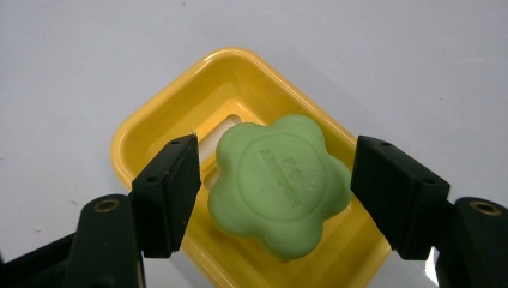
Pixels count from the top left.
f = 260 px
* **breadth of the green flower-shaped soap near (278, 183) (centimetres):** 6.0
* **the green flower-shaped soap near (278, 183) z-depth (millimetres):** 108
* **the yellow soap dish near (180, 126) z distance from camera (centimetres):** 14.7
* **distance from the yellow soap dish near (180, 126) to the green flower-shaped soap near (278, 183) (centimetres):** 7.0
